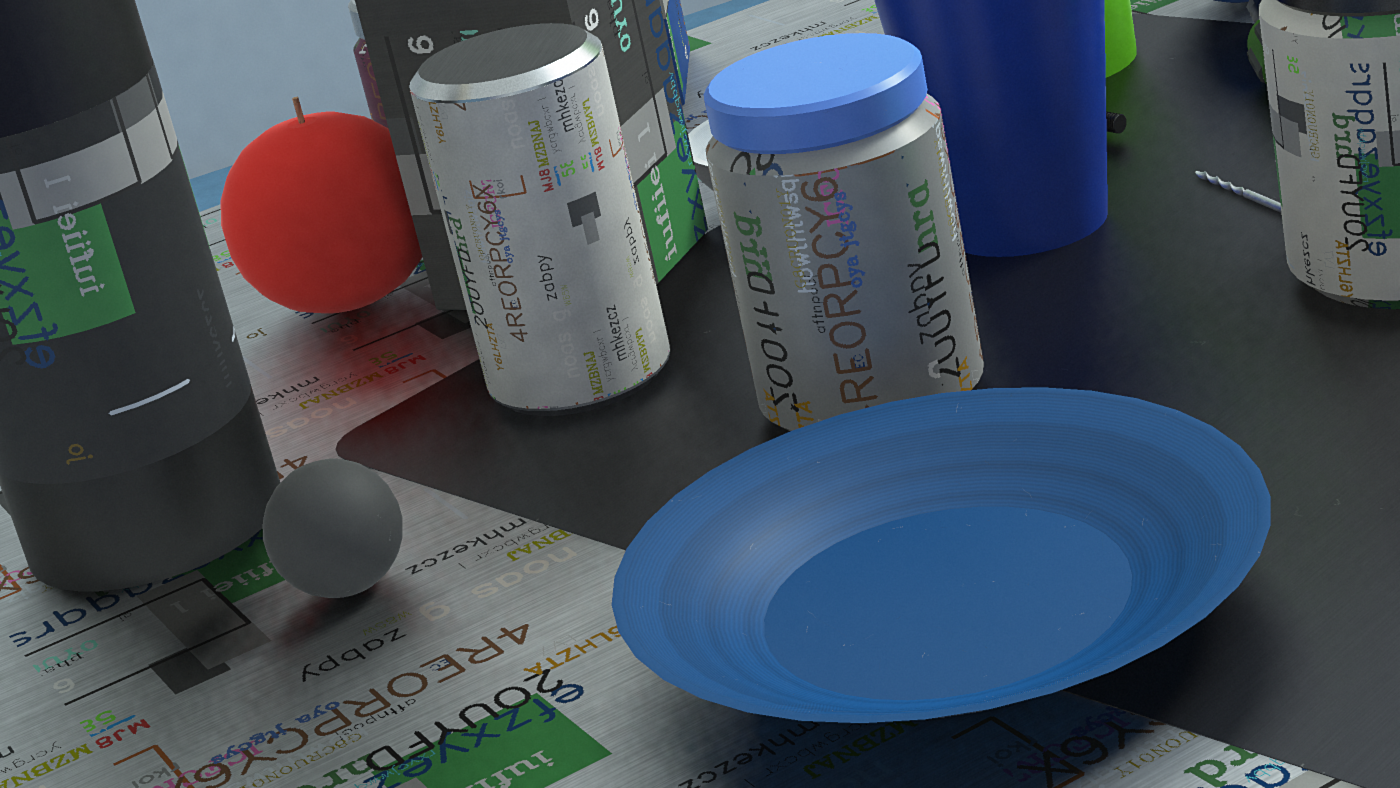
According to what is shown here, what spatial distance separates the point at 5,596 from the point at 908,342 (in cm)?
30.8

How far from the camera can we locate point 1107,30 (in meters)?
1.08

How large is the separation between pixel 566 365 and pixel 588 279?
31mm

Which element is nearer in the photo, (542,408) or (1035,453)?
(1035,453)

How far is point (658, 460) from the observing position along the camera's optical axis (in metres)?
0.84

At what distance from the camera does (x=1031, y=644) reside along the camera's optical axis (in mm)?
682

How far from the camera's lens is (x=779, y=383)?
818 mm

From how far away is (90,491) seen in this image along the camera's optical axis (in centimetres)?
81.7

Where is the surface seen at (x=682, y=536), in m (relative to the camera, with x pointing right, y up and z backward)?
(-0.005, -0.041, -0.745)

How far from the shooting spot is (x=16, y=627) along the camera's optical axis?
32.36 inches

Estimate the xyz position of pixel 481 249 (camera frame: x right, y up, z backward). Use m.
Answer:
(-0.073, 0.048, -0.860)

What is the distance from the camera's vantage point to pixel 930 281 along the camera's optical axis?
31.50 inches

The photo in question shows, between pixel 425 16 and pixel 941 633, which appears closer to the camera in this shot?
pixel 941 633

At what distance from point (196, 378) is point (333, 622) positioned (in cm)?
9.8

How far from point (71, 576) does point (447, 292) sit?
213 millimetres

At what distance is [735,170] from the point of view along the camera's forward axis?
2.589 ft

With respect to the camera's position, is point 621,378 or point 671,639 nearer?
point 671,639
